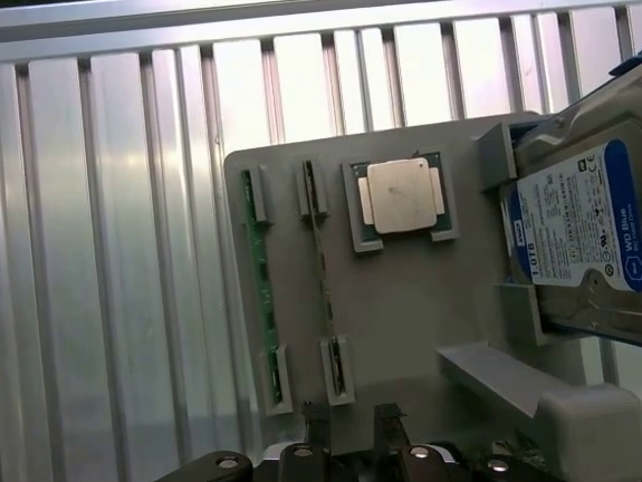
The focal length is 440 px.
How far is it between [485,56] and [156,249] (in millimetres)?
250

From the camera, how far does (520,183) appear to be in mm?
242

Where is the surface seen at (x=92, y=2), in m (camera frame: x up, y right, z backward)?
(0.156, -0.150, -0.292)

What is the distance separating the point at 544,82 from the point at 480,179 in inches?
3.29

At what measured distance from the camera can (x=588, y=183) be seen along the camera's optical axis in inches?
7.22

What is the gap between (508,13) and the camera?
295mm

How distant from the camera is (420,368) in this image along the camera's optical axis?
0.271 m

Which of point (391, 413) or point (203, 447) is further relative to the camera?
point (203, 447)

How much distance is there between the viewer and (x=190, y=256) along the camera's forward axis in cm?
28.2

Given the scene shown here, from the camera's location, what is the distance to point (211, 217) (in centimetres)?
28.4

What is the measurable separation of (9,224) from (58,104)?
8.3 cm

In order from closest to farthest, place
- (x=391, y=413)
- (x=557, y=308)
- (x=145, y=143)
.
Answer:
(x=391, y=413), (x=557, y=308), (x=145, y=143)

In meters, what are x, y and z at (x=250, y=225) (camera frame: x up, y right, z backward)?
(0.009, -0.040, -0.254)

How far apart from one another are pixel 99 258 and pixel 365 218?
0.557 feet

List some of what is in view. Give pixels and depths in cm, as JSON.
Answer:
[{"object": "square CPU chip", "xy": [401, 195], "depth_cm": 26.3}, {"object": "grey holder", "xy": [422, 316], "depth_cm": 27.2}, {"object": "silver hard drive", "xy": [599, 227], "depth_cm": 18.0}]

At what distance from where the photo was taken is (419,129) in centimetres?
28.1

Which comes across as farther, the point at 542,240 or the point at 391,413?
the point at 542,240

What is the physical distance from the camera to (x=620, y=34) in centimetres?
29.6
